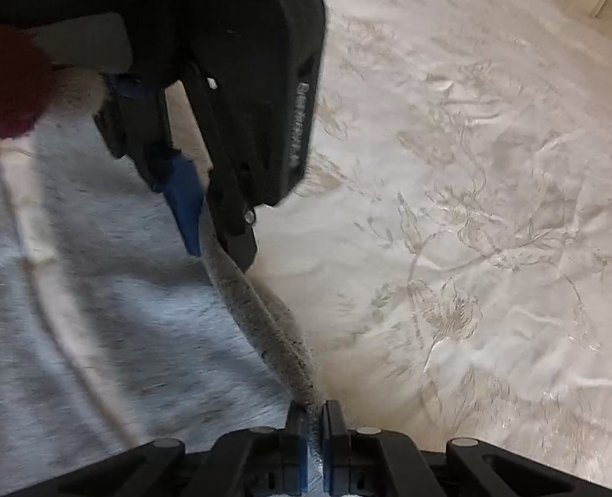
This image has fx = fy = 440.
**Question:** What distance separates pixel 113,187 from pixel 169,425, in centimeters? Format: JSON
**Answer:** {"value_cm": 15.8}

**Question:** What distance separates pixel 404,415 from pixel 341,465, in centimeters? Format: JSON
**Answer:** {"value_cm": 12.7}

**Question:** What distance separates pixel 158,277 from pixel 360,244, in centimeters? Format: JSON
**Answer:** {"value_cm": 12.0}

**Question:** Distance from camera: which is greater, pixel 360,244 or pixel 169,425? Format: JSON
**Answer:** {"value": "pixel 360,244"}

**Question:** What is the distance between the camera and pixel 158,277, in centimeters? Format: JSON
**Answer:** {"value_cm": 22.8}

